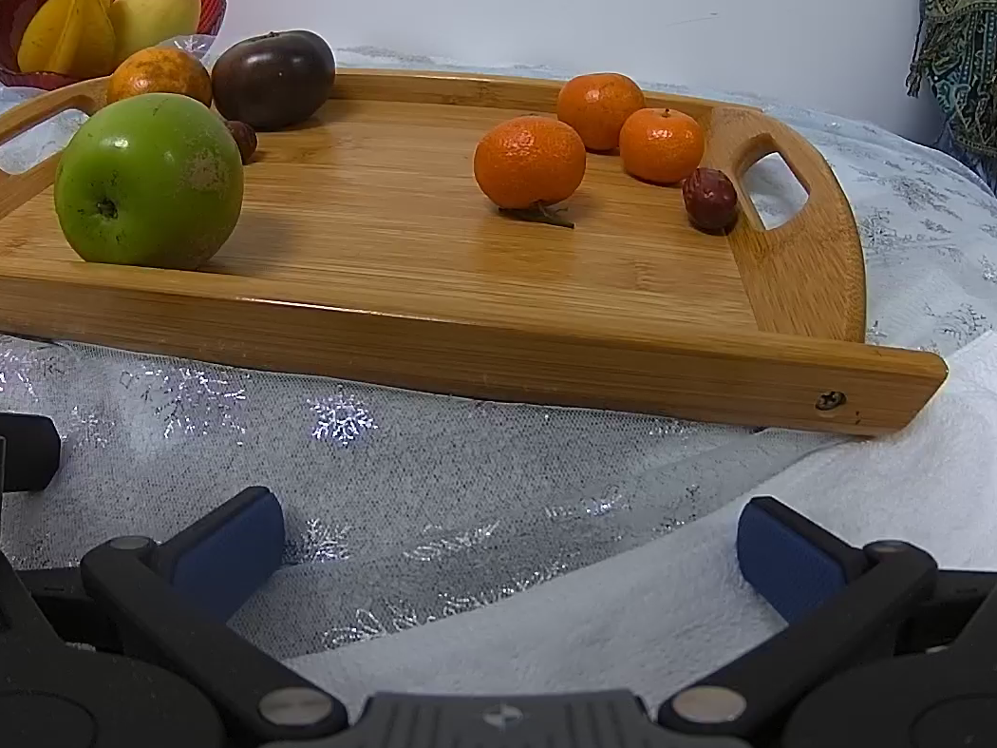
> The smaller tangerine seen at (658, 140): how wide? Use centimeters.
My estimate is 3.6cm.
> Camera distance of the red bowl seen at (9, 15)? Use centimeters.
Around 46.3cm.
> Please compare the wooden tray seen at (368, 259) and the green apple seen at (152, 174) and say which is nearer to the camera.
The green apple sits closer.
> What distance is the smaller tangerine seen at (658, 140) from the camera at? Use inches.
Somewhere near 11.3in.
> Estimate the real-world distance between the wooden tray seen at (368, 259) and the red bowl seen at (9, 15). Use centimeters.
It comes to 52.0cm.
